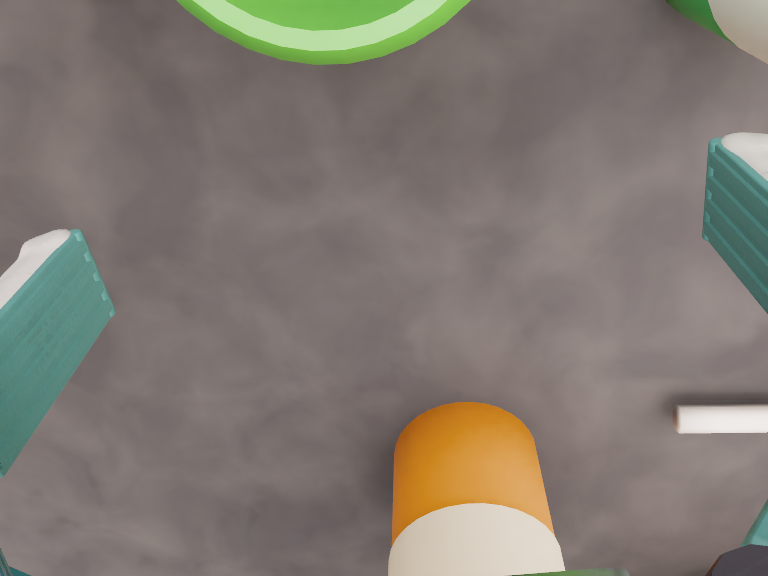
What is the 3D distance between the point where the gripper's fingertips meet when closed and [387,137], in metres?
0.098

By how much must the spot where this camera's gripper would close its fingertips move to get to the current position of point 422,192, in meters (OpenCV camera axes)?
(0.013, -0.022, 0.099)

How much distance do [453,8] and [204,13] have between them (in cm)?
5.1

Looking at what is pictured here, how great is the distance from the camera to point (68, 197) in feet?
0.908

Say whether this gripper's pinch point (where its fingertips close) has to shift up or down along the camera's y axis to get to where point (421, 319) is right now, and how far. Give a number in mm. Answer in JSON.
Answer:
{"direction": "down", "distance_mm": 27}

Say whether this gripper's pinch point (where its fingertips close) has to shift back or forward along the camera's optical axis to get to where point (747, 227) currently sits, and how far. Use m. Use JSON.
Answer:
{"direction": "back", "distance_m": 0.030}

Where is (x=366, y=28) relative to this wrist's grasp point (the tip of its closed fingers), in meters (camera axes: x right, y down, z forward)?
(-0.005, -0.039, -0.025)

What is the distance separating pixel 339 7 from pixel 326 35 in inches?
1.05

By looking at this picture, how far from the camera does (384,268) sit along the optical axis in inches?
11.35

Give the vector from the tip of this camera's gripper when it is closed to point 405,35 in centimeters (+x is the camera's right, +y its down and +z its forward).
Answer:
(0.3, -3.8, -2.3)

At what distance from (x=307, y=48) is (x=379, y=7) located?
0.021m

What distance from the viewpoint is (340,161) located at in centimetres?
26.6

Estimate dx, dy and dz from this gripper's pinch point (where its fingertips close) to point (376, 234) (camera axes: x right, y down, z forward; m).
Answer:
(-0.004, -0.007, 0.109)

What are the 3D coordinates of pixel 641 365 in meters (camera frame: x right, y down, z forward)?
(0.110, 0.033, 0.309)

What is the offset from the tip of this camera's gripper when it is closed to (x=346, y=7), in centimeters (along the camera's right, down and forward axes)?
(-1.0, -5.2, -0.2)

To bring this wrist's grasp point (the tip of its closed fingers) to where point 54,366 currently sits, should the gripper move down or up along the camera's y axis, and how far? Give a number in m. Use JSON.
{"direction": "down", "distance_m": 0.031}

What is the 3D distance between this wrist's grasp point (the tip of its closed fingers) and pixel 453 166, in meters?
0.102

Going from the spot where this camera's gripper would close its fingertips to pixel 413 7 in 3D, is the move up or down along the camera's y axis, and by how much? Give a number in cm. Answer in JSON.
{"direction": "up", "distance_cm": 4.2}

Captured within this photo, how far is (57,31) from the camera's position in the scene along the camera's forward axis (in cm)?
24.6

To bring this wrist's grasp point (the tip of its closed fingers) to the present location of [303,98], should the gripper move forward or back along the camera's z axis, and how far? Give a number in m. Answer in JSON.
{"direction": "forward", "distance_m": 0.083}
